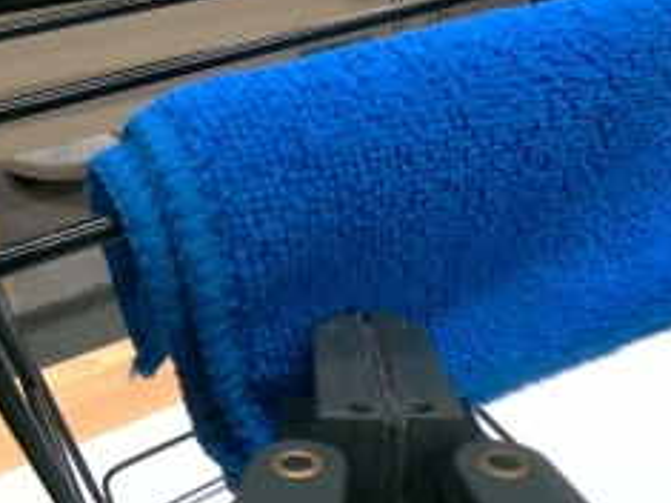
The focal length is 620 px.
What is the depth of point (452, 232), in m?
0.114
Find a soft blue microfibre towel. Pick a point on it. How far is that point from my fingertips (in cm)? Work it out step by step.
Where the fingertips would meet: at (353, 370), depth: about 11.4 cm
Soft blue microfibre towel: at (523, 178), depth: about 12.5 cm
Forward = object depth - fingertip depth = 12.5 - 11.4 = 1.1 cm
Right of the fingertips: about 3.6 cm
Down from the fingertips: about -3.8 cm
Total distance = sqrt(forward^2 + right^2 + down^2) = sqrt(1.1^2 + 3.6^2 + (-3.8)^2) = 5.3 cm
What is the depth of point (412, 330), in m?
0.100
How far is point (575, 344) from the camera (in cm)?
13.6
